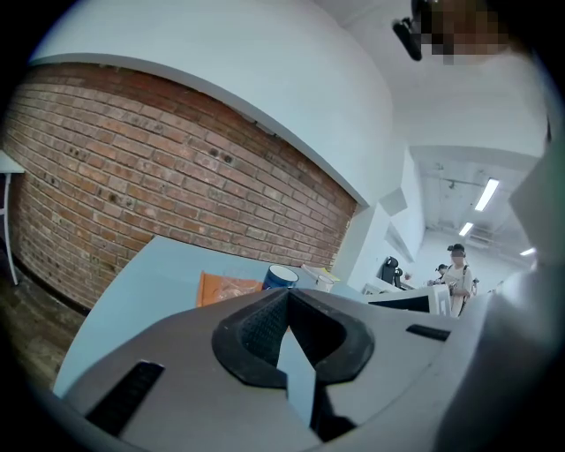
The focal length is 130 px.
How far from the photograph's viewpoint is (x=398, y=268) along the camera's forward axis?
212.4 cm

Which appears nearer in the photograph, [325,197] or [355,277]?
[325,197]

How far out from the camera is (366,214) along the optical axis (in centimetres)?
100.1

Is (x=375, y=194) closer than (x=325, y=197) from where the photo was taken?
No

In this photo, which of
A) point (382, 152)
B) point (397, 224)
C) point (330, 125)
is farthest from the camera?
point (397, 224)

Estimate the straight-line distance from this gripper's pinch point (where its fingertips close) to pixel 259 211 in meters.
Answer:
0.60

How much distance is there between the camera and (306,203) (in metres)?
0.83

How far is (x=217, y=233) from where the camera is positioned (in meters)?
0.60

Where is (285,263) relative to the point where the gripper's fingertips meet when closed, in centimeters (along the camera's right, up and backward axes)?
(-0.1, -19.6, -73.9)

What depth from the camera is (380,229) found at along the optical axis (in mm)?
1056

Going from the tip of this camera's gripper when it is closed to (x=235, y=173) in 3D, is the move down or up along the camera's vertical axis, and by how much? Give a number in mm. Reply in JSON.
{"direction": "up", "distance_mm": 297}

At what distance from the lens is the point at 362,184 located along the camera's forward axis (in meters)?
0.86

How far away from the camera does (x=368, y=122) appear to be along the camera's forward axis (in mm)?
783

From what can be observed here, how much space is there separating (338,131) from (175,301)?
40.25 inches

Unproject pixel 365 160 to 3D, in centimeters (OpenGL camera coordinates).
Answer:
(58.6, 47.5, -82.7)

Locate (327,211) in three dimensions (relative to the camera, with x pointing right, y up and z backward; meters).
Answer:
(0.307, 0.100, -0.930)

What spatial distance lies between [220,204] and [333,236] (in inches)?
33.14

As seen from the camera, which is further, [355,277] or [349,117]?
[355,277]

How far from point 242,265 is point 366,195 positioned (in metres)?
0.99

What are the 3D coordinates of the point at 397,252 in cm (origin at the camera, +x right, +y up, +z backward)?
(238.4, -58.3, -228.1)

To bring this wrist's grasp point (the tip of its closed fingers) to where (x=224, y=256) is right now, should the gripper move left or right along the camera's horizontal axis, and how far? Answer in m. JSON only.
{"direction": "left", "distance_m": 0.298}

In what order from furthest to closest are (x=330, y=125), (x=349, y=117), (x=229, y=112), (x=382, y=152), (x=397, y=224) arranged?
(x=397, y=224) → (x=382, y=152) → (x=349, y=117) → (x=330, y=125) → (x=229, y=112)

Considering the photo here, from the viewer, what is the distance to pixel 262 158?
2.057ft

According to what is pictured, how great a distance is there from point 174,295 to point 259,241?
0.50 metres

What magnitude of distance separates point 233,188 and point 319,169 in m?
0.55

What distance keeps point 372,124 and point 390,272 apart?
2.29 meters

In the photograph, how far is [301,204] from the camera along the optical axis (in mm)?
806
